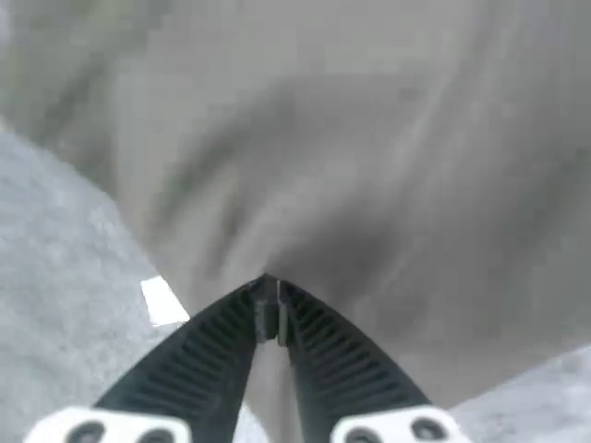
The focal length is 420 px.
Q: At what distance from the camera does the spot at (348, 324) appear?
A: Its depth is about 10.8 cm.
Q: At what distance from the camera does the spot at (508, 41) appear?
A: Its depth is about 11.8 cm.
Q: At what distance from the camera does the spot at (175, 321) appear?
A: Its depth is about 16.2 cm.
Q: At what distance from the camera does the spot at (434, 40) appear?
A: Its depth is about 11.8 cm.
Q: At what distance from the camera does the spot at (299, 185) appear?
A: Its depth is about 13.8 cm.
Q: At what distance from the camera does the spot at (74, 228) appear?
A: Its depth is about 14.4 cm.
